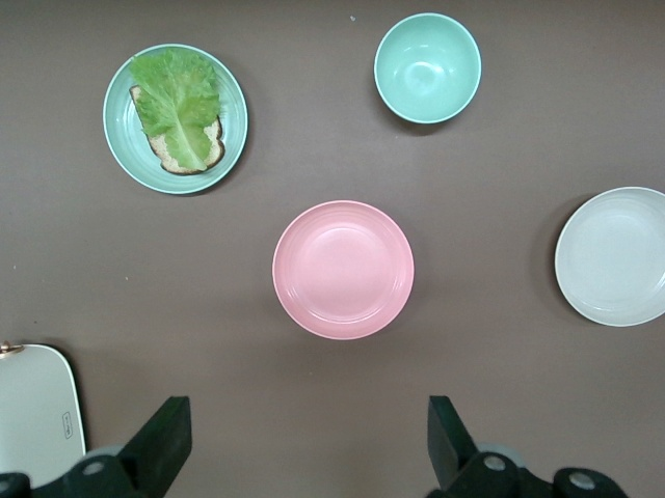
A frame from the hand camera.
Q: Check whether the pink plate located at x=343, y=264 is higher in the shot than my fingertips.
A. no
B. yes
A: B.
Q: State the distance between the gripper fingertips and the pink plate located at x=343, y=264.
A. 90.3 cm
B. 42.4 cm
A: B.
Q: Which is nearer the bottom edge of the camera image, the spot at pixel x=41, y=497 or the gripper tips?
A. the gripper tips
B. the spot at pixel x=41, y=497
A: B.
